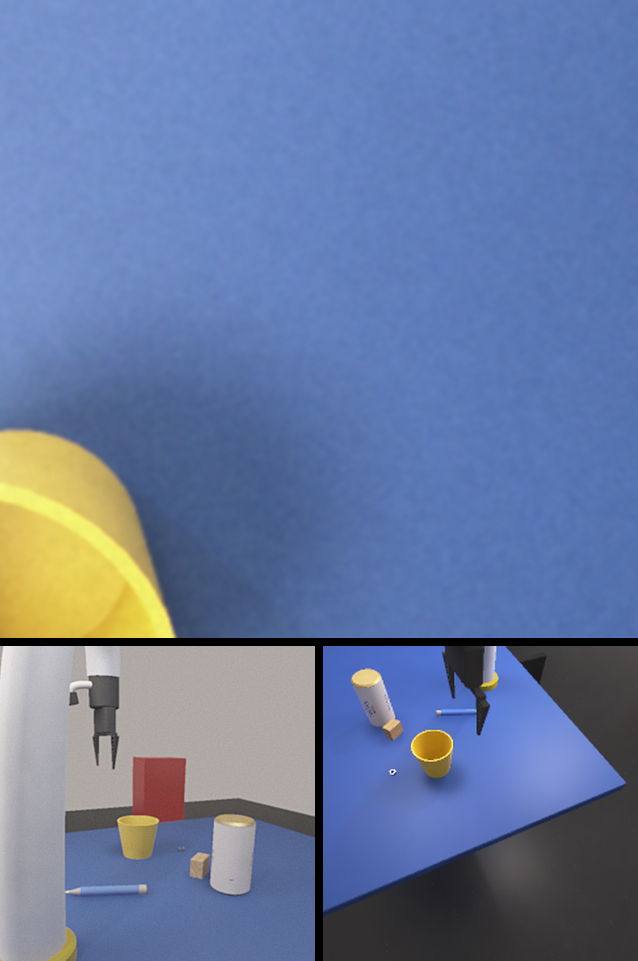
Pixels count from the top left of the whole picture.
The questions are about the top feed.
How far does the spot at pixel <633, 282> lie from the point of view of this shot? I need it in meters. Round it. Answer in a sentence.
The spot at pixel <633, 282> lies at roughly 0.32 m from the camera.
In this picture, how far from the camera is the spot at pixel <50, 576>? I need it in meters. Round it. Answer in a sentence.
The depth of the spot at pixel <50, 576> is 0.32 m.
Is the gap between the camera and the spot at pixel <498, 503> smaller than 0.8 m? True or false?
True.
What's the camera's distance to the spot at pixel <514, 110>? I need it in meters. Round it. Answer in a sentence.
Along the camera's viewing axis, the spot at pixel <514, 110> is 0.31 m out.
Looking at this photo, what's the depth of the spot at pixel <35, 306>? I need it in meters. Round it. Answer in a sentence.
From the viewpoint of this photo, the spot at pixel <35, 306> is 0.31 m away.
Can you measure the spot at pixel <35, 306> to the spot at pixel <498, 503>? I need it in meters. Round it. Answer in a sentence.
From the spot at pixel <35, 306> to the spot at pixel <498, 503> it is 0.13 m.
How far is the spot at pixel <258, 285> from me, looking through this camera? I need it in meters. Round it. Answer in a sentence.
In camera coordinates, the spot at pixel <258, 285> has a depth of 0.31 m.
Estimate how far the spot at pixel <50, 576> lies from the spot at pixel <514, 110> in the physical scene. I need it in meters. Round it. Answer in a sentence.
The 3D distance between the spot at pixel <514, 110> and the spot at pixel <50, 576> comes to 0.16 m.
